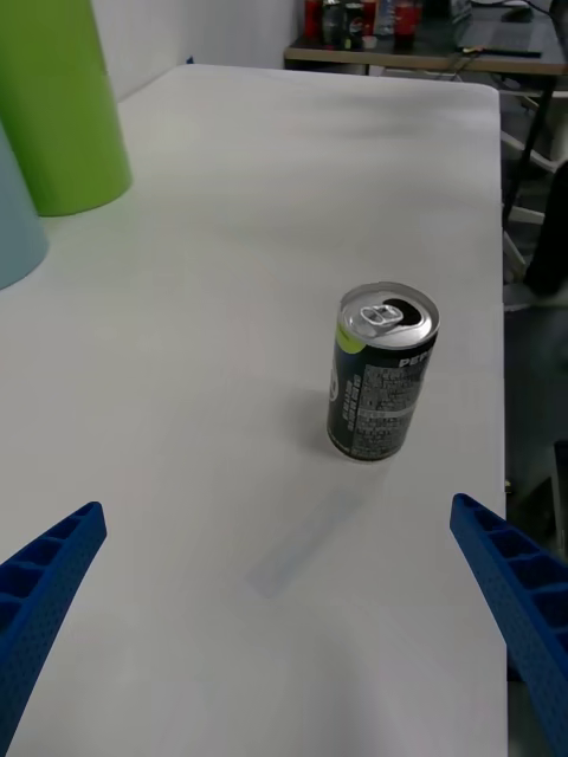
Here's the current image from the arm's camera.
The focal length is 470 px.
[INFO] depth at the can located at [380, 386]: 242 mm
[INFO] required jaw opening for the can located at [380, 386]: 49 mm
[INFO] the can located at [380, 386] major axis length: 110 mm
